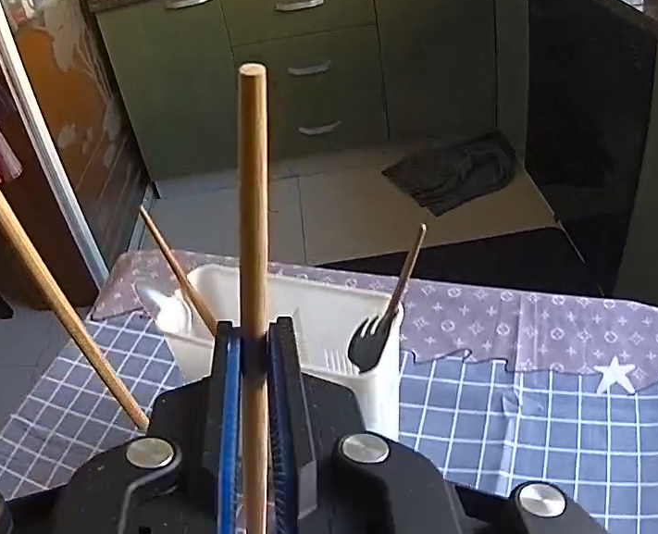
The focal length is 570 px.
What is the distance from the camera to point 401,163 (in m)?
2.028

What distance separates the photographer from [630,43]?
0.956 meters

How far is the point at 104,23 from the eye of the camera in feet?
5.187

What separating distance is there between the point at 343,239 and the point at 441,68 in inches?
26.37

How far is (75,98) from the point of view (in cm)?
145.1

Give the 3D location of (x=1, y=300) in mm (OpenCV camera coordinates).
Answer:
(-1048, 130, 1627)

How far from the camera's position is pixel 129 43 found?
1.643 meters

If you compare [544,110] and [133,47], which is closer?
[544,110]

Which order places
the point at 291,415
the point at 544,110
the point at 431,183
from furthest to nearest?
the point at 431,183, the point at 544,110, the point at 291,415

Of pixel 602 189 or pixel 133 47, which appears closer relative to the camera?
pixel 602 189

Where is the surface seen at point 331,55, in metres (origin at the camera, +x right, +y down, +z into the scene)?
(0.020, -0.675, 1.751)

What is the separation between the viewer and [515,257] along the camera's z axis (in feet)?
5.211

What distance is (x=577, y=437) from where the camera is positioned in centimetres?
41.3

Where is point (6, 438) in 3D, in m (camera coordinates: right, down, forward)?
(-0.299, 0.173, 0.464)

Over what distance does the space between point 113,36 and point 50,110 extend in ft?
1.540

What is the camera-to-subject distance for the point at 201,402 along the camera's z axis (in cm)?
9.7

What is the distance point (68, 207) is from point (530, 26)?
135.9 cm

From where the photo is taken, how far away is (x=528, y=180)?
1.880 meters

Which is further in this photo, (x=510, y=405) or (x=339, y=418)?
(x=510, y=405)

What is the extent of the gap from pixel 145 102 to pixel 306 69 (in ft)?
1.825

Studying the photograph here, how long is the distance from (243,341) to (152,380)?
42.6 centimetres

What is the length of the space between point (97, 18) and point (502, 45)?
1322 mm

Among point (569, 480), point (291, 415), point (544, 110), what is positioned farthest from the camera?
point (544, 110)
